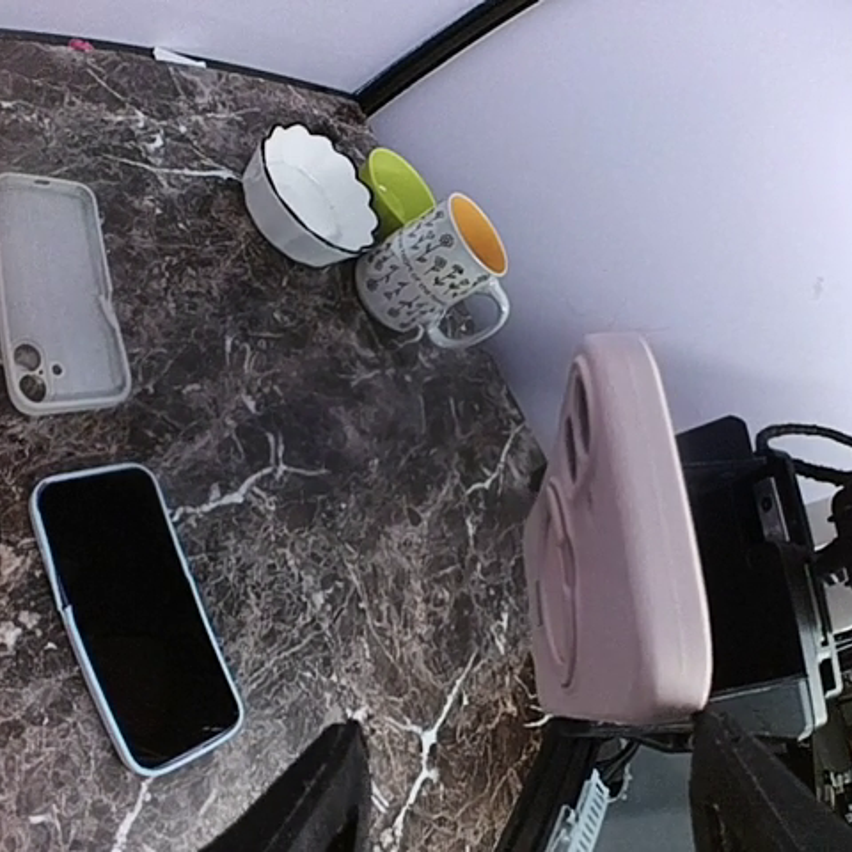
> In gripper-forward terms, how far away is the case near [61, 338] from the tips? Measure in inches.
7.8
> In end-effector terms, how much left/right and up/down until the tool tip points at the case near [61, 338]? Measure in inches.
left: 9.9 and up: 1.0
